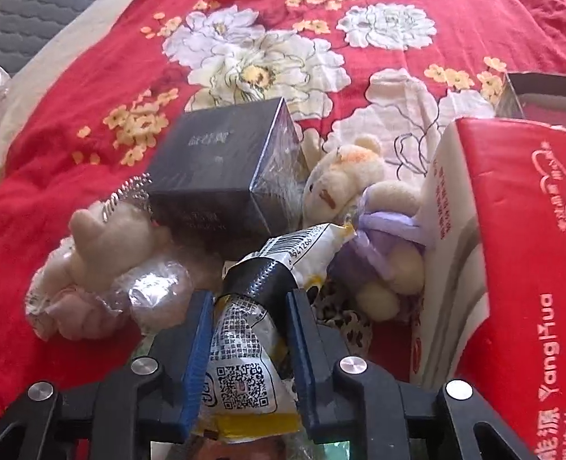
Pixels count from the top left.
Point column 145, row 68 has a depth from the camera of 364 millimeters.
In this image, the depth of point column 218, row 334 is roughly 106 millimeters.
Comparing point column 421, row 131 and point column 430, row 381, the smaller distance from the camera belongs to point column 430, row 381.
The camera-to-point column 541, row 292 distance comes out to 85 millimeters.
